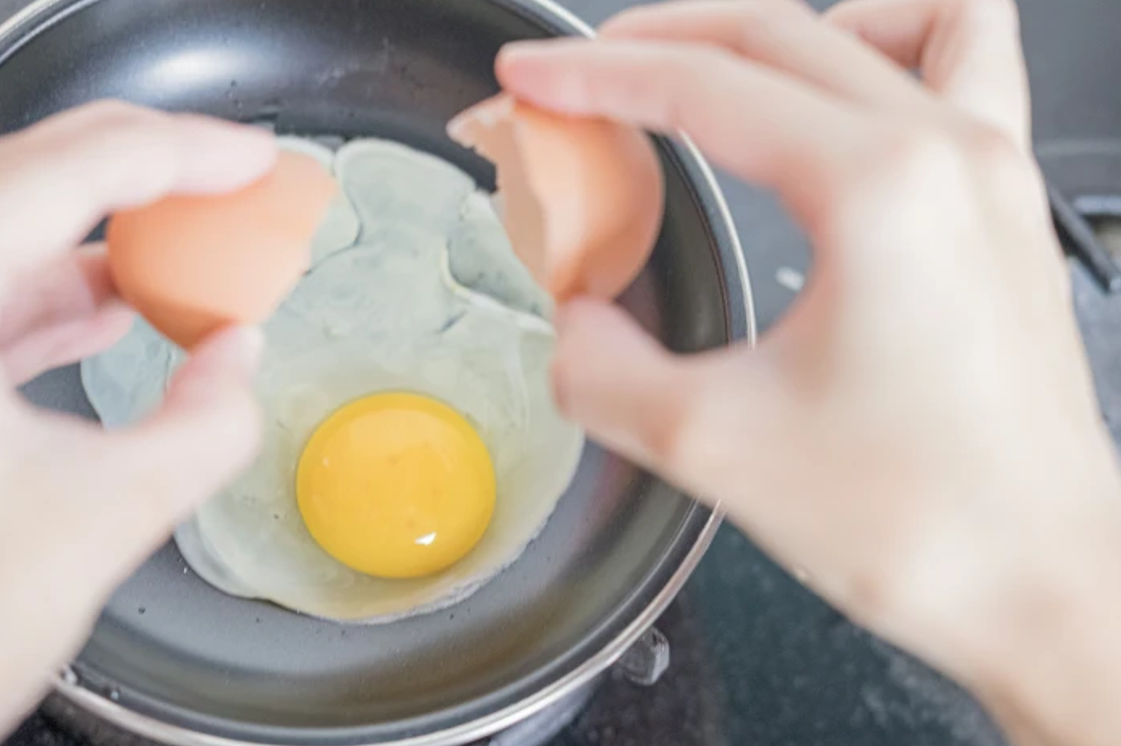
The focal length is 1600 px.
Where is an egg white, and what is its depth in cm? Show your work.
Position in the image: (359, 343)
Opposite edges: (252, 595), (480, 192)
Size in pixels = sqrt((480 - 252)**2 + (595 - 192)**2) = 463 px
True size ~ 10.4 cm
Depth = focal length * true size / size in pixels = 1600 * 10.4 / 463 = 35.9 cm
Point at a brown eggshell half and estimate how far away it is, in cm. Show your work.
Position in the image: (220, 251)
Opposite edges: (123, 297), (336, 194)
Size in pixels = sqrt((336 - 123)**2 + (297 - 194)**2) = 237 px
True size ~ 4.1 cm
Depth = focal length * true size / size in pixels = 1600 * 4.1 / 237 = 27.7 cm
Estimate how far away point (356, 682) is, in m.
0.320
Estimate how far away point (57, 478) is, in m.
0.227
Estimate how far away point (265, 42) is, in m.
0.362
